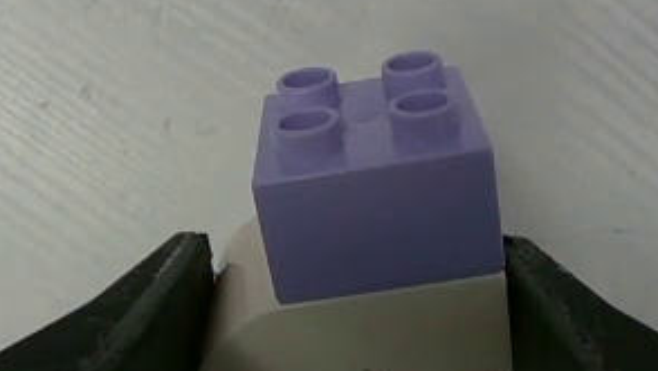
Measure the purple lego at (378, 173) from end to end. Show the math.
Real span ≈ 3.1 cm
Opposite edges: (253, 192), (493, 157)
Apparent span = √((493 - 253)² + (192 - 157)²) = 243 px
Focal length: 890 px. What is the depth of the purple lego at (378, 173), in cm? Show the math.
Distance from the camera = focal length × real span / apparent span = 890 × 3.1 / 243 = 11.4 cm
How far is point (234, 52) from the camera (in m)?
0.178
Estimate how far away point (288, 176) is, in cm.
11.4
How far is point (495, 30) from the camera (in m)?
0.171
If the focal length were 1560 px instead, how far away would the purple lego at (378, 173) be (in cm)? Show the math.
Distance from the camera = focal length × real span / apparent span = 1560 × 3.1 / 243 = 19.9 cm
